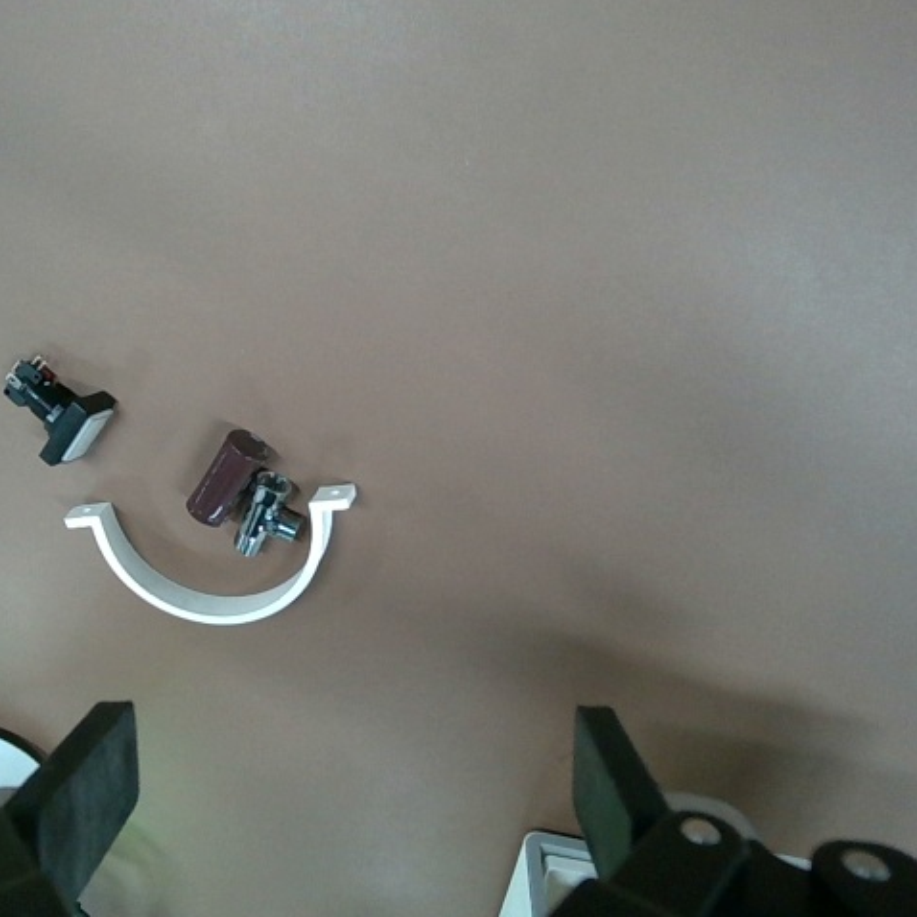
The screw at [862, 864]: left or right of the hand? Right.
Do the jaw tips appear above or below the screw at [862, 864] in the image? Above.
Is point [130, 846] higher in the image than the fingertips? No.
